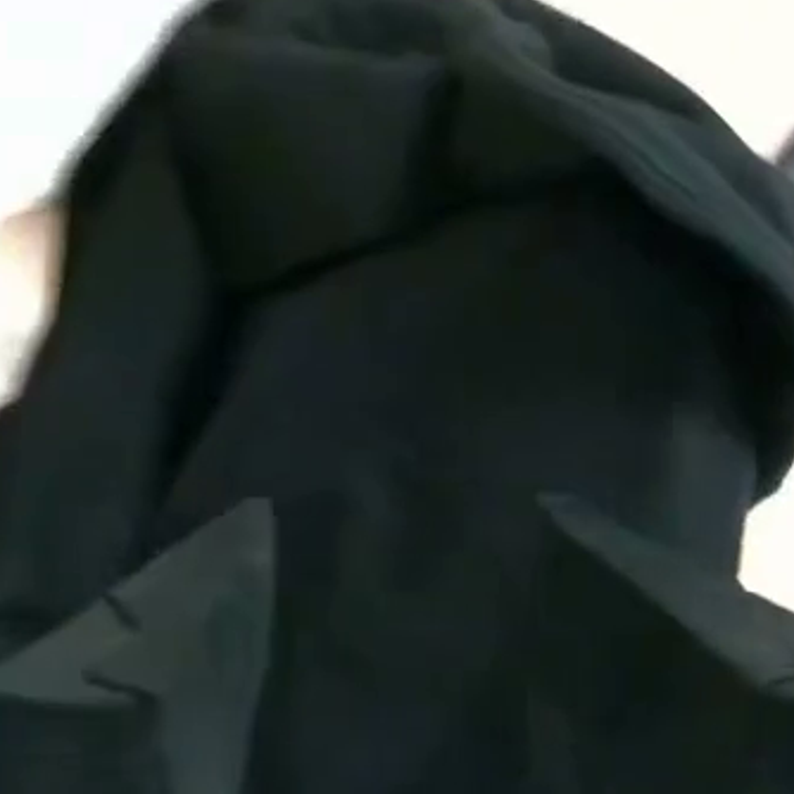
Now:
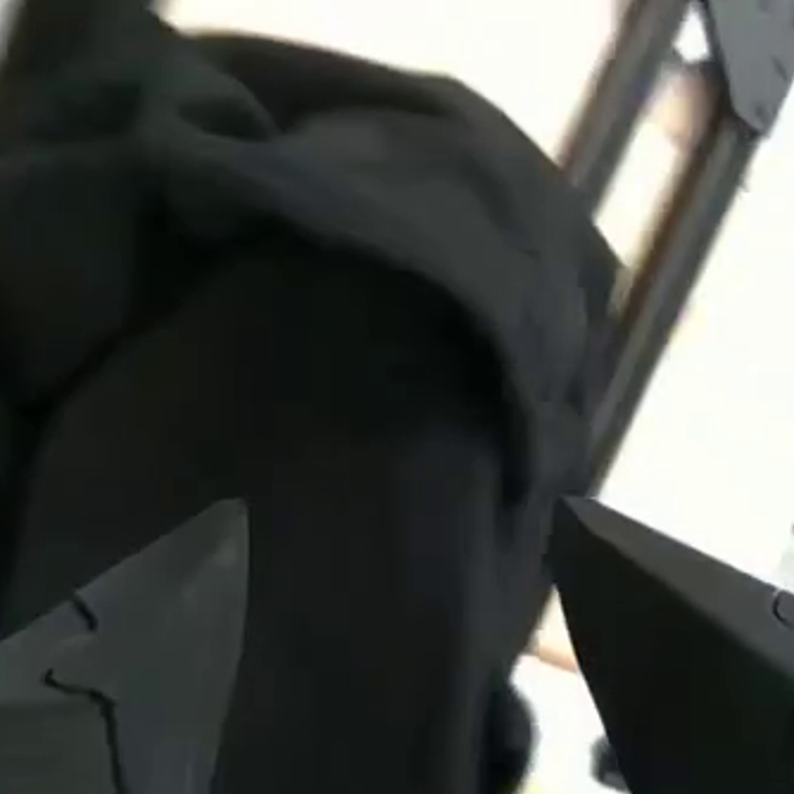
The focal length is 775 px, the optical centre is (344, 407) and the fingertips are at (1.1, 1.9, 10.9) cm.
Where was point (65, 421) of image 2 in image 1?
[282, 319]
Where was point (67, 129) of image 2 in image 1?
[328, 35]
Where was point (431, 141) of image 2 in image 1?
[694, 143]
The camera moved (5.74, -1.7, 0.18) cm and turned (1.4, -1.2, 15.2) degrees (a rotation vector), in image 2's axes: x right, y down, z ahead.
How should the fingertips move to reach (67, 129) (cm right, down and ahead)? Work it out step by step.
In image 1: (328, 35)
Lens distortion: small
Without the rotation = (328, 35) rotated by (-1.4, 1.2, -15.2) degrees = (251, 73)
Disparity in x = 251 - 67 = 184 px
Pixels from centre = 251 - 344 = -93 px
Depth = (focal length · move right - pixels from centre · move ahead) / disparity = (775 · 5.74 - (-93) · 0.18) / 184 = (4448.5 - (-16.74)) / 184 = 4465.24 / 184 = 24.3 cm
Right of the camera = (x - centre x) · depth / focal length = (67 - 344) · 24.3 / 775 = -8.7 cm
Down from the camera = (y - centre y) · depth / focal length = (129 - 407) · 24.3 / 775 = -8.7 cm
Offset = (right, down, depth) - fingertips = (-8.7, -8.7, 24.3) - (1.1, 1.9, 10.9) = (-9.8, -10.6, 13.4) cm
Is that point where the fingertips would close? no
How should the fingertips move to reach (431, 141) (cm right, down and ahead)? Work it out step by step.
In image 1: (694, 143)
Lens distortion: small
Without the rotation = (694, 143) rotated by (-1.4, 1.2, -15.2) degrees = (631, 77)
Disparity in x = 631 - 431 = 200 px
Pixels from centre = 631 - 344 = 287 px
Depth = (focal length · move right - pixels from centre · move ahead) / disparity = (775 · 5.74 - 287 · 0.18) / 200 = (4448.5 - 51.66) / 200 = 4396.84 / 200 = 22.0 cm
Right of the camera = (x - centre x) · depth / focal length = (431 - 344) · 22.0 / 775 = 2.5 cm
Down from the camera = (y - centre y) · depth / focal length = (141 - 407) · 22.0 / 775 = -7.6 cm
Offset = (right, down, depth) - fingertips = (2.5, -7.6, 22.0) - (1.1, 1.9, 10.9) = (1.4, -9.5, 11.1) cm
Is that point where the fingertips would close? no
